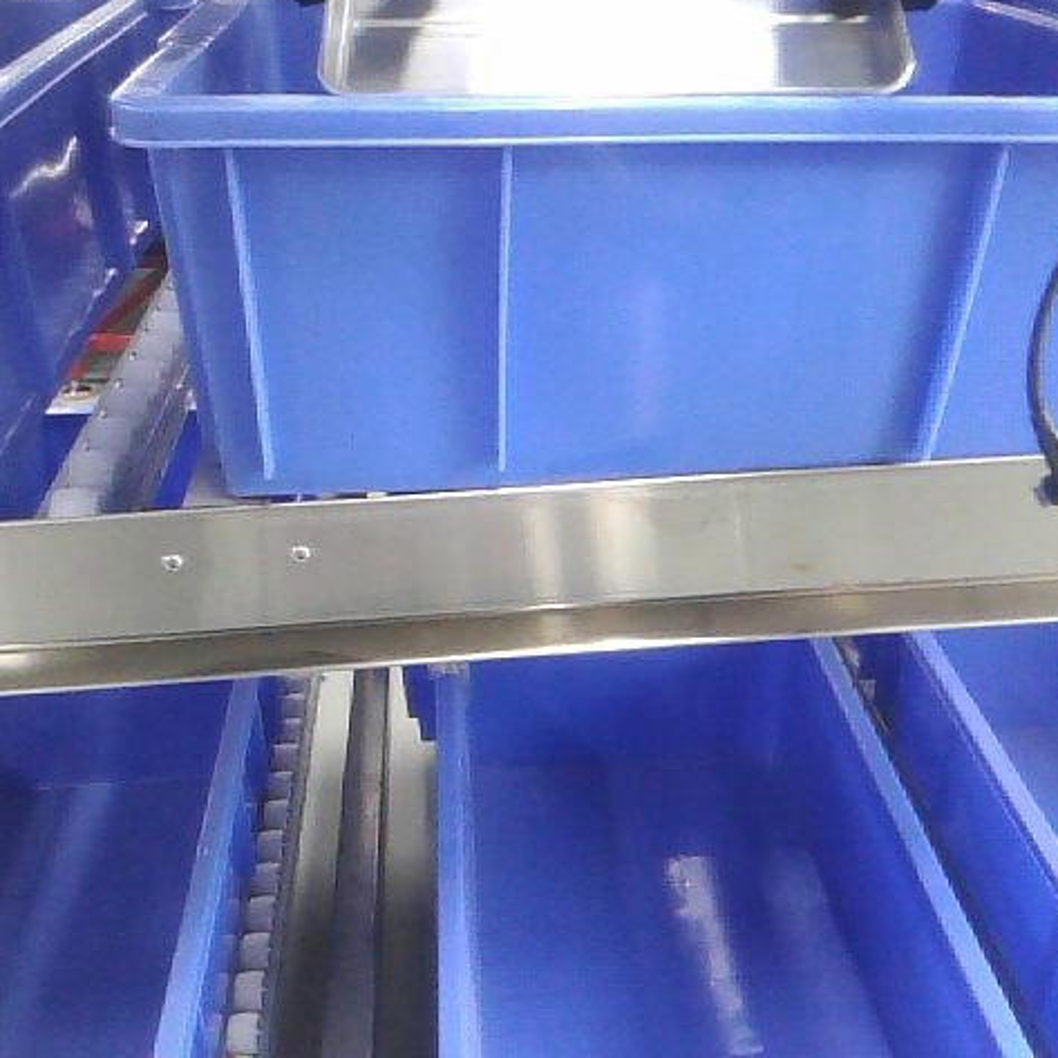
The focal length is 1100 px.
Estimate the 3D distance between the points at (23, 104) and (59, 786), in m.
0.715
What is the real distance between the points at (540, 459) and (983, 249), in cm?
20.5
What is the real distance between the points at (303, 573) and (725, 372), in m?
0.211
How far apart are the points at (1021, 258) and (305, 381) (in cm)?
30.4
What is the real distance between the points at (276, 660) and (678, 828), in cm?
58.0
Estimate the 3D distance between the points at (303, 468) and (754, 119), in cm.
23.4
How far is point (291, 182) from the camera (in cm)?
41.4
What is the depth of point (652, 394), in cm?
47.3
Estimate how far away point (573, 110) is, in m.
0.397
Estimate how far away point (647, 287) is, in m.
0.448
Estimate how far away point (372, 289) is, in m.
0.442
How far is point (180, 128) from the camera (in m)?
0.386
